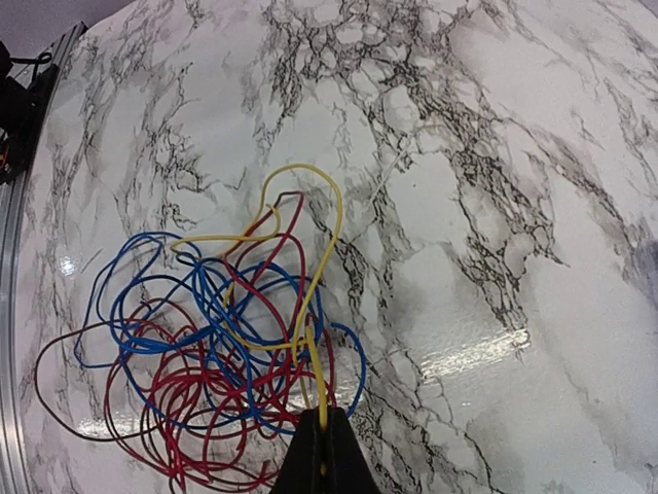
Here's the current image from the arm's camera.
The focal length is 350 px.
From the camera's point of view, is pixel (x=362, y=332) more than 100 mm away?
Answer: Yes
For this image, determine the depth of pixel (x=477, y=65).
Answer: Approximately 215 mm
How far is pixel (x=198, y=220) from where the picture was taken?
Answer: Approximately 222 mm
